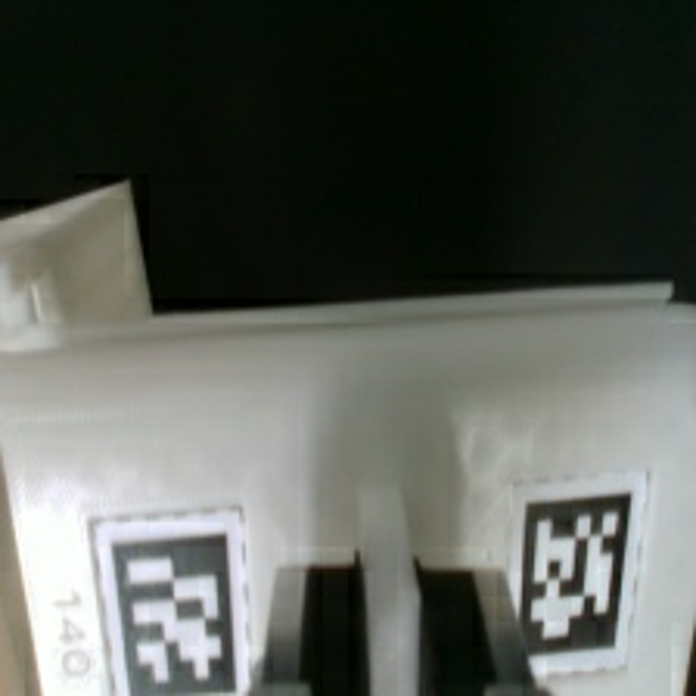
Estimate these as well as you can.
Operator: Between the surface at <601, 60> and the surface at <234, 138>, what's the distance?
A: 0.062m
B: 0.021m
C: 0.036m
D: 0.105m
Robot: D
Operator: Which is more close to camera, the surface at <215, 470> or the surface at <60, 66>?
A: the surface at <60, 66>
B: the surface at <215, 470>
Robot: B
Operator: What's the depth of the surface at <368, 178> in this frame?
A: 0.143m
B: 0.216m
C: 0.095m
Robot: A
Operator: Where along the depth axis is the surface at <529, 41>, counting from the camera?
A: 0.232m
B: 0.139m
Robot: B
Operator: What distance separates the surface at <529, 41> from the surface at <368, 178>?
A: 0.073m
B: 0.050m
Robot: B
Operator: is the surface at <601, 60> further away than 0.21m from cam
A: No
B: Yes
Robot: A
